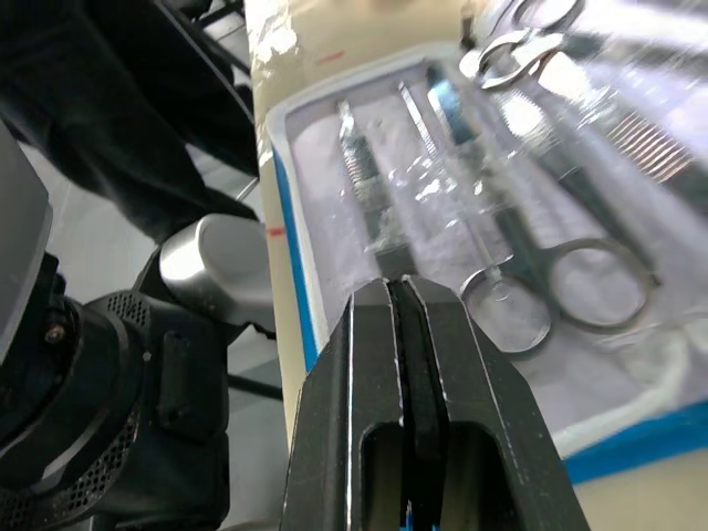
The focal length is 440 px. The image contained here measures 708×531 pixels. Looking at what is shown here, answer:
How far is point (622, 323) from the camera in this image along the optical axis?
0.104m

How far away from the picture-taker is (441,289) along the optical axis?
0.091m

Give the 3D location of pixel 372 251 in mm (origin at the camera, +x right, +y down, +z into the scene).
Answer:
(6, -3, 140)

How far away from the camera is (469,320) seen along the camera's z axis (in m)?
0.076

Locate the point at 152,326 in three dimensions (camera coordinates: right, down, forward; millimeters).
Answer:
(-116, 39, 248)

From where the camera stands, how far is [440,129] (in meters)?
0.161

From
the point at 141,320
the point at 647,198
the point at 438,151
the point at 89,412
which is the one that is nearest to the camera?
the point at 647,198

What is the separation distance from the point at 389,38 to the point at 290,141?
3.01 inches

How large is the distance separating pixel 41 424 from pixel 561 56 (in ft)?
0.827

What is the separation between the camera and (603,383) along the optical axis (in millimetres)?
98

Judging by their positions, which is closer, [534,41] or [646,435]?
[646,435]

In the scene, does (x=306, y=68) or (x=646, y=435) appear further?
(x=306, y=68)

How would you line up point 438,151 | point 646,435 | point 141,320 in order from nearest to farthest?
point 646,435, point 438,151, point 141,320

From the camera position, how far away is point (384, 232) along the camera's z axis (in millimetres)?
142

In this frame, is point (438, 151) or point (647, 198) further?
point (438, 151)

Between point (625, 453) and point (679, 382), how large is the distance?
0.020m

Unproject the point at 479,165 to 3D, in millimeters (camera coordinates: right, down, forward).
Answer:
(42, -31, 145)

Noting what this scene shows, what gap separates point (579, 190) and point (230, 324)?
0.269 m

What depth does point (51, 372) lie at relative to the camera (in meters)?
0.190

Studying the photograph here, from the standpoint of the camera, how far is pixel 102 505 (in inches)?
7.47

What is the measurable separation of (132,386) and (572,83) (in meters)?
0.235

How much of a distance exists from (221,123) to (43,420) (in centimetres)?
75.5

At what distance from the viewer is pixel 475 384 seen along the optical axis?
0.062 m
